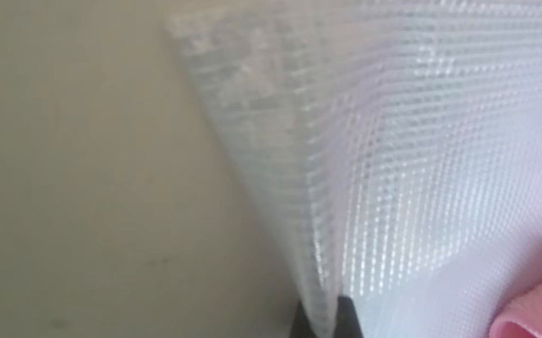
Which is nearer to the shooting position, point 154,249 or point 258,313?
point 154,249

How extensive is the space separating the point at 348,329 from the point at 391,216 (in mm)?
28

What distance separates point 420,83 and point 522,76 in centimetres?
3.6

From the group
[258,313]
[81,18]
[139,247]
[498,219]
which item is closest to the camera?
[81,18]

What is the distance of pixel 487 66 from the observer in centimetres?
8.4

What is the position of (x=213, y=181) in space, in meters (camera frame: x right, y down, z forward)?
(-0.010, 0.002, 0.073)

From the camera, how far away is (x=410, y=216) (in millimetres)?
99

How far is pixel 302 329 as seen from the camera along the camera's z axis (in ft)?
0.283

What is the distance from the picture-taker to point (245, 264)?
0.086 m

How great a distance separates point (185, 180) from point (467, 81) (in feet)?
0.227

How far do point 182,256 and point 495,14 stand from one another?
0.086 m

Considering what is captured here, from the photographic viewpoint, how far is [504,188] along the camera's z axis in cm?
10.9

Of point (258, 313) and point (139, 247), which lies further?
point (258, 313)

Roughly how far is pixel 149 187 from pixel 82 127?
0.048 ft

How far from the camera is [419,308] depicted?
0.119 metres

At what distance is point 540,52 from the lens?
8.9 centimetres

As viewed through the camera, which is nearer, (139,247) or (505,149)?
(139,247)

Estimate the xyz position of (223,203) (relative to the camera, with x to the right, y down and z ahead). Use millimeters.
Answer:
(-9, 6, 77)

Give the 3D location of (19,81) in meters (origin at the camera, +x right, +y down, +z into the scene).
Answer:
(-0.033, -0.011, 0.052)

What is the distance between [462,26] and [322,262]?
62mm

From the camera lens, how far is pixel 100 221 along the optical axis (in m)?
0.067

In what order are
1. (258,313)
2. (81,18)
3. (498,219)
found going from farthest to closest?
(498,219) > (258,313) > (81,18)

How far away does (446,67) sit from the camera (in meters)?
0.079
